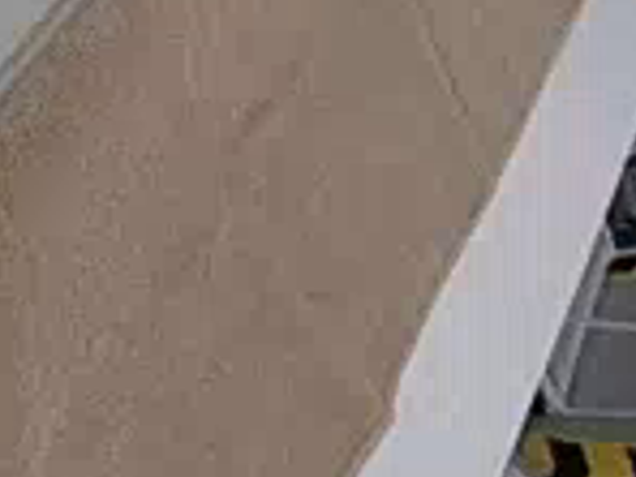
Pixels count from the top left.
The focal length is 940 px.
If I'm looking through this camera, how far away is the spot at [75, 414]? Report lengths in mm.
337 millimeters
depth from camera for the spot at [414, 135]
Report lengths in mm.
539 millimeters
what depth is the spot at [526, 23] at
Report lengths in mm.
650 millimeters
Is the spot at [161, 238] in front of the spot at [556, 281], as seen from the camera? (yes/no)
Yes
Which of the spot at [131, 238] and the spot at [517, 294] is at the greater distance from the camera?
The spot at [517, 294]
